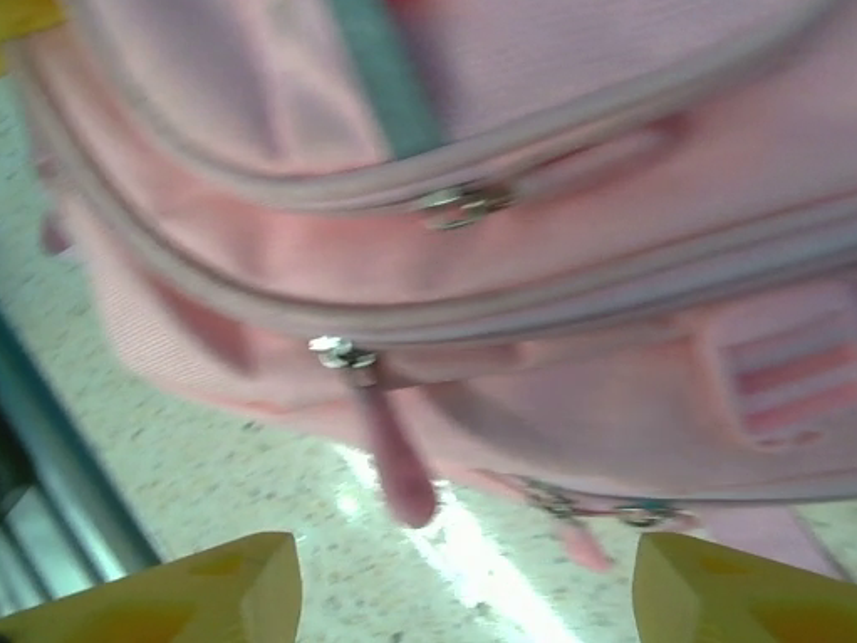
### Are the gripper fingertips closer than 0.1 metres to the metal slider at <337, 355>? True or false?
true

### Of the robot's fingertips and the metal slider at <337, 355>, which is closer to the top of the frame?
the metal slider at <337, 355>

